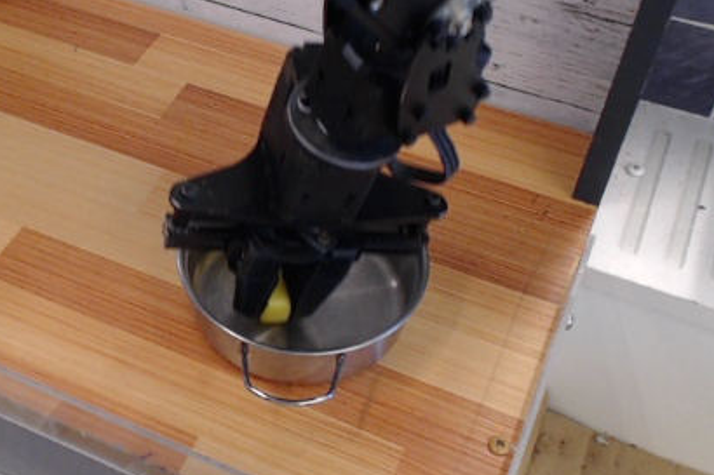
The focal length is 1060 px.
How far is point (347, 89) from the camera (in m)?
0.32
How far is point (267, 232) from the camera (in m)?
0.39
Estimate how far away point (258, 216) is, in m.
0.37
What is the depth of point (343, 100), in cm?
32.7
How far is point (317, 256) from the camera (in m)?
0.39
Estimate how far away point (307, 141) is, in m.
0.34
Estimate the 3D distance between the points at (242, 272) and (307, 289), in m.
0.03
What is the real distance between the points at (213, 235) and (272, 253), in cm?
2.2
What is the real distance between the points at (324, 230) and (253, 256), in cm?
2.8
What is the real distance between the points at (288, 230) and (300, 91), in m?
0.07
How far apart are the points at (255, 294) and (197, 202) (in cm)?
5.5
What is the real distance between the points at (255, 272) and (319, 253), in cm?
2.5
